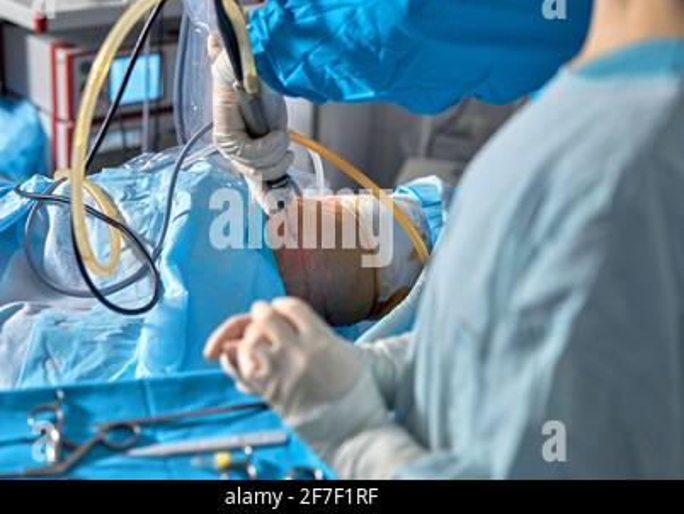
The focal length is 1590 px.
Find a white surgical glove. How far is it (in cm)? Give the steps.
Pixel: (313, 387)
Edges: (237, 317), (399, 467)
Size in the image = sqrt((399 - 237)**2 + (467 - 317)**2) = 221 px
True size ~ 22.5 cm
Depth = focal length * true size / size in the image = 1590 * 22.5 / 221 = 161.9 cm
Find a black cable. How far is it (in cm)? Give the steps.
Pixel: (108, 220)
Edges: (34, 273), (210, 130)
Size in the image = sqrt((210 - 34)**2 + (273 - 130)**2) = 227 px
True size ~ 32.5 cm
Depth = focal length * true size / size in the image = 1590 * 32.5 / 227 = 227.6 cm
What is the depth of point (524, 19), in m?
2.250
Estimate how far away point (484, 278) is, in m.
1.537
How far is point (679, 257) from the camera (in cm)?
153.8
